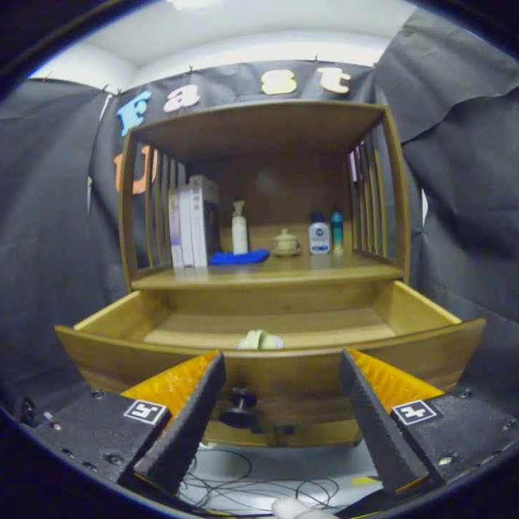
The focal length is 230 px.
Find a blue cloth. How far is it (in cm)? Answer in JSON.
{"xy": [253, 256], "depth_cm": 60.2}
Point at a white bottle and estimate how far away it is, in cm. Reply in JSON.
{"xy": [240, 225], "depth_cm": 67.4}
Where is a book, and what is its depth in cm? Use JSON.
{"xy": [205, 192], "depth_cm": 57.2}
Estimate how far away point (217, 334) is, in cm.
41.6
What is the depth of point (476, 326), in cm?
17.0
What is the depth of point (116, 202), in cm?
91.2
